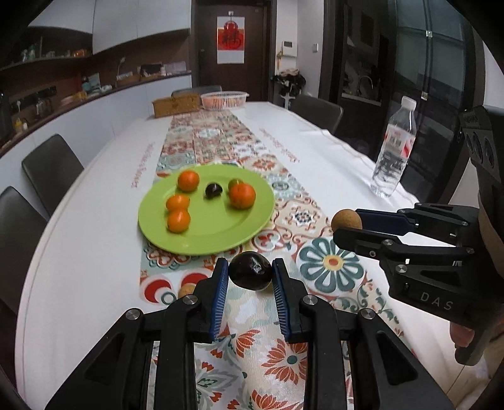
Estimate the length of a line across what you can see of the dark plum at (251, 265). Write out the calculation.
True size ≈ 2.5 cm
Endpoints: (246, 289), (254, 251)
Size in the image = √((254 - 246)² + (289 - 251)²) = 39 px
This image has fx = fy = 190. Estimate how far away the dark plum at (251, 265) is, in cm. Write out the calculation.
Distance from the camera = focal length × true size / size in the image = 190 × 2.5 / 39 = 12.2 cm
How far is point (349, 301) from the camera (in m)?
0.191
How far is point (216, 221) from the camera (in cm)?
28.4
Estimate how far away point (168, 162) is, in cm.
44.3
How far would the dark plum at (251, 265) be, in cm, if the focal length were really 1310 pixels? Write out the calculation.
Distance from the camera = focal length × true size / size in the image = 1310 × 2.5 / 39 = 84.0 cm
